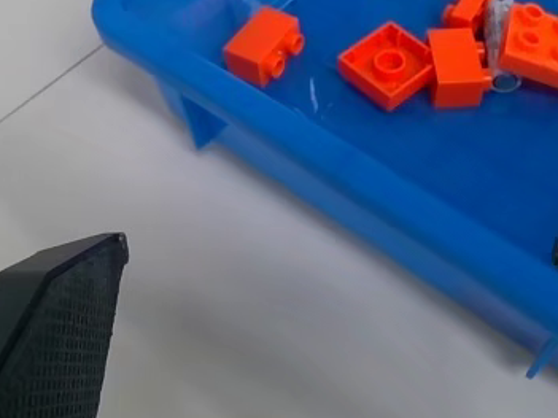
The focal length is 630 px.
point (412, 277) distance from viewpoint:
8.6 inches
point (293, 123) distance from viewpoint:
7.3 inches
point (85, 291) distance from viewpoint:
3.3 inches
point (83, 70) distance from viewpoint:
11.2 inches
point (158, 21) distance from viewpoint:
9.3 inches
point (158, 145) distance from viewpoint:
10.2 inches
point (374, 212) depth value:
6.7 inches
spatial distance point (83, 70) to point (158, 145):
2.4 inches
